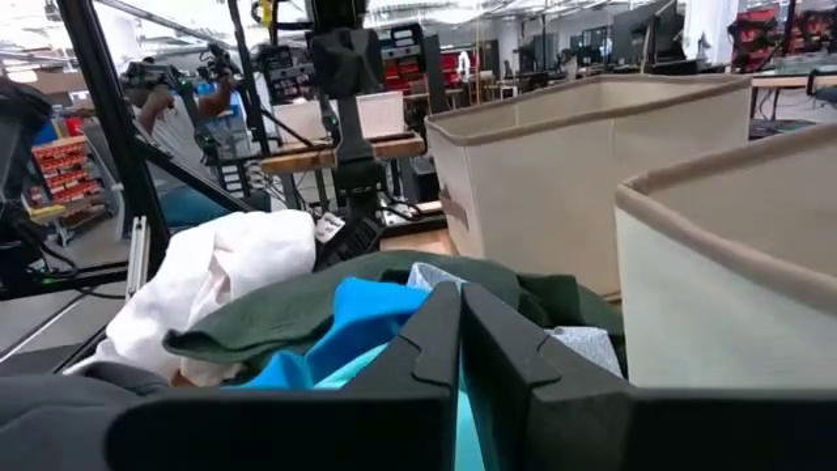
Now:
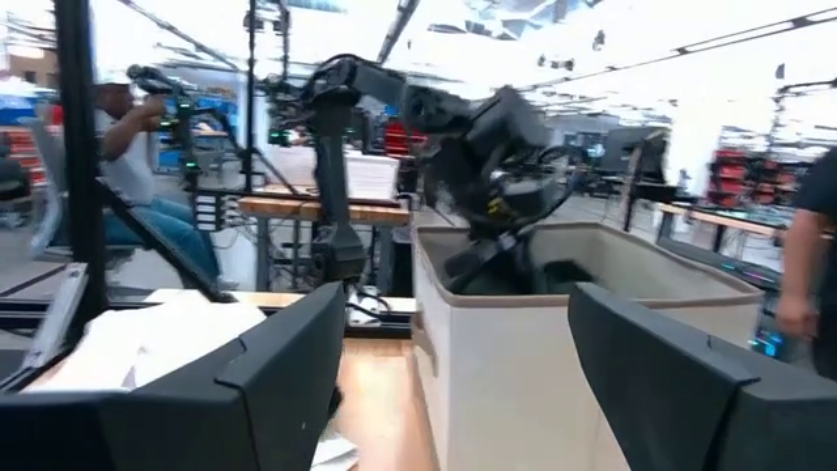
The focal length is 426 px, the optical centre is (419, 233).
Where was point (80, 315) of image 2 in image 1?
[152, 256]
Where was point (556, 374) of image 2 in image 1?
[570, 191]
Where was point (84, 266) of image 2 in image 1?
[144, 218]
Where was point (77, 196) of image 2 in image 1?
[123, 156]
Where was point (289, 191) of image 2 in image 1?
[305, 145]
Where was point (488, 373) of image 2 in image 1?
[510, 201]
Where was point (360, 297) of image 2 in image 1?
[391, 205]
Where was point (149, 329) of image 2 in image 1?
[217, 232]
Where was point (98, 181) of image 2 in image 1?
[137, 138]
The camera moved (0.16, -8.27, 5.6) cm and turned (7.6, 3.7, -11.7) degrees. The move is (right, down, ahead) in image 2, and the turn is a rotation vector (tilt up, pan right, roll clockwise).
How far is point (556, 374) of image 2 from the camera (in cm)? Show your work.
Same point in image 1: (570, 191)
Lens distortion: small
Without the rotation = (570, 191) rotated by (-7.6, -3.7, 11.7) degrees = (539, 276)
Parallax in y = 276 - 374 = -98 px
Pixels from centre = 276 - 233 = 43 px
Depth = (focal length × move down - pixels from centre × move ahead) / parallax = (426 × (-8.27) - 43 × 5.6) / (-98) = (-3523.02 - 240.8) / (-98) = -3763.82 / (-98) = 38.4 cm
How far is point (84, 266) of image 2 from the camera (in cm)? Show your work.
Same point in image 1: (144, 218)
Lens distortion: small
Without the rotation = (144, 218) rotated by (-7.6, -3.7, 11.7) degrees = (108, 214)
Parallax in y = 214 - 266 = -52 px
Pixels from centre = 214 - 233 = -19 px
Depth = (focal length × move down - pixels from centre × move ahead) / parallax = (426 × (-8.27) - (-19) × 5.6) / (-52) = (-3523.02 - (-106.4)) / (-52) = -3416.62 / (-52) = 65.7 cm
